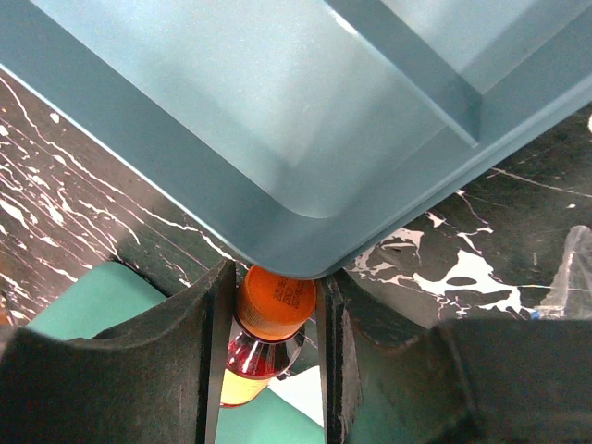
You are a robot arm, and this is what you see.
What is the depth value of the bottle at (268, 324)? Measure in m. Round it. 0.13 metres.
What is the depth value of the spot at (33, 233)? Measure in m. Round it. 0.25 metres.
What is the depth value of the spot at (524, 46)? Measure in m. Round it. 0.08 metres.
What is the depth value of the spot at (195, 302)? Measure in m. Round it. 0.09 metres.
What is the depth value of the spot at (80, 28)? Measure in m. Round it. 0.12 metres.
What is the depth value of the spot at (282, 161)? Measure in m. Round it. 0.13 metres.
